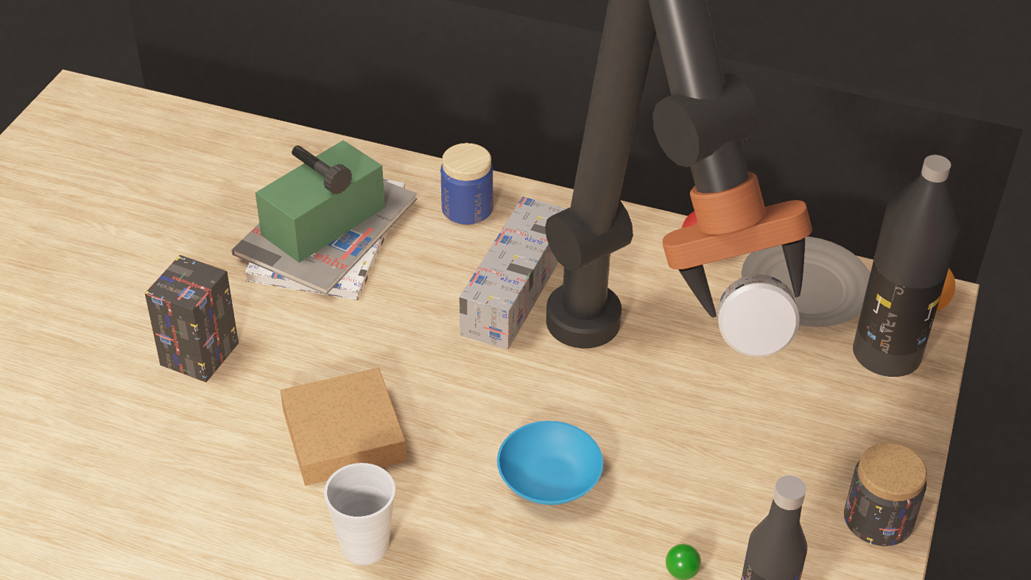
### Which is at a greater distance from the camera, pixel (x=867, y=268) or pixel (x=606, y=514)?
Pixel (x=867, y=268)

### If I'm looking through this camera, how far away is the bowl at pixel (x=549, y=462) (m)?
1.81 m

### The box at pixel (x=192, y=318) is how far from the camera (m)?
1.82 m

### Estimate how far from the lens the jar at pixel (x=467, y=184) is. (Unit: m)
2.07 m

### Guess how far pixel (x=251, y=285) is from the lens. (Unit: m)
2.03 m

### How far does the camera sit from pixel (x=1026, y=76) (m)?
3.79 m

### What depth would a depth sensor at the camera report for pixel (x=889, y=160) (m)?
2.23 m

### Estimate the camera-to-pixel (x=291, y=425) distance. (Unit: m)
1.80 m

